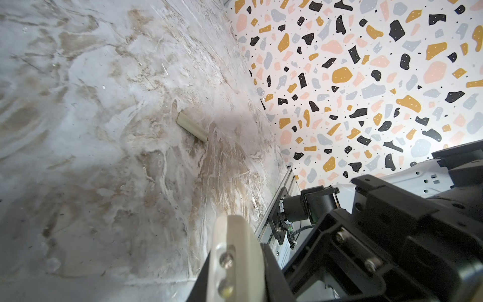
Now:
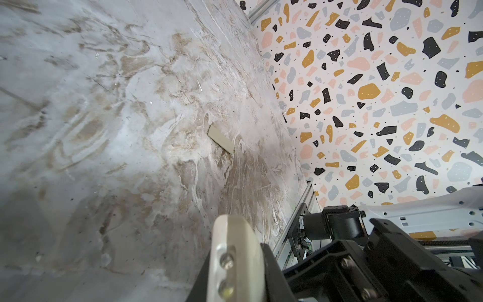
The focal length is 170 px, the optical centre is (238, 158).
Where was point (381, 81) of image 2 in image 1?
[353, 65]
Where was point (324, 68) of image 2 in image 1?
[299, 52]
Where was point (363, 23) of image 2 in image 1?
[335, 6]
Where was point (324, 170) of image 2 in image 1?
[302, 154]
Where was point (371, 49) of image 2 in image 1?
[343, 32]
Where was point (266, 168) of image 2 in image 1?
[244, 156]
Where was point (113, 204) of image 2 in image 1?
[60, 203]
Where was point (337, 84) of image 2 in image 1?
[313, 68]
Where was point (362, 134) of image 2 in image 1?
[337, 117]
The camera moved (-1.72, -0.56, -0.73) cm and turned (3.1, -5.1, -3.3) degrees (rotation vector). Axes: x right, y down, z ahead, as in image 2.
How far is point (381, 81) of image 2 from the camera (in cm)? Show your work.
Match in image 1: (353, 65)
Lens distortion: small, but non-square pixels can throw off triangulation
Estimated depth ≈ 60.1 cm
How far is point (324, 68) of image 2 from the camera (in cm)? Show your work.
Match in image 1: (299, 52)
Lens distortion: small, but non-square pixels can throw off triangulation
Estimated depth ≈ 67.2 cm
